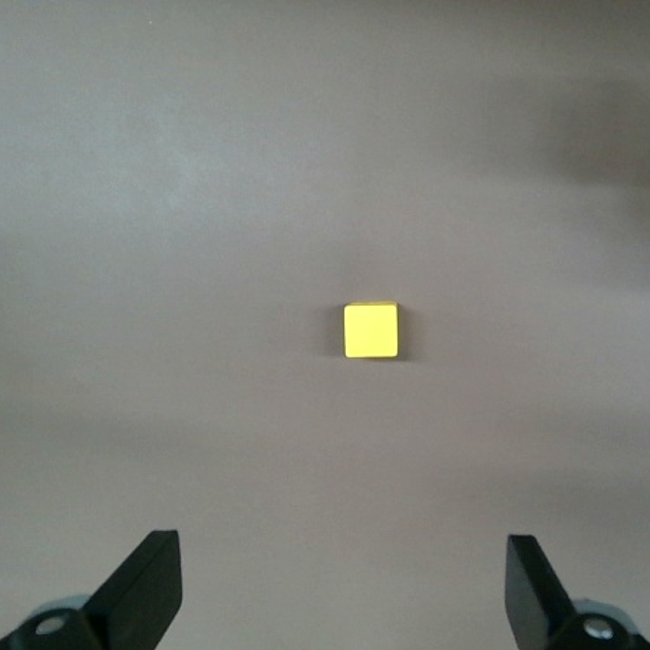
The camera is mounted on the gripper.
Query: How wide is the yellow block located at (370,323), so I know how far to open the claw? In centimetres, please. Roughly is fine. Just the number.
Result: 5
